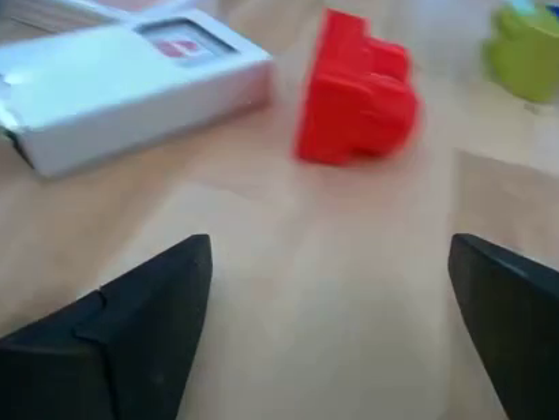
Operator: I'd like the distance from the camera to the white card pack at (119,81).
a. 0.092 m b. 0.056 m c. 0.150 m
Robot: c
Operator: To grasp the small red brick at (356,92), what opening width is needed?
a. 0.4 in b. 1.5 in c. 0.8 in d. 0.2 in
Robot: b
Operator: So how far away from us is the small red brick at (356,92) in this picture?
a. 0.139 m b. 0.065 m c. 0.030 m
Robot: a
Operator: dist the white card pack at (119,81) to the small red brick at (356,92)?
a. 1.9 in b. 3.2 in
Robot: b
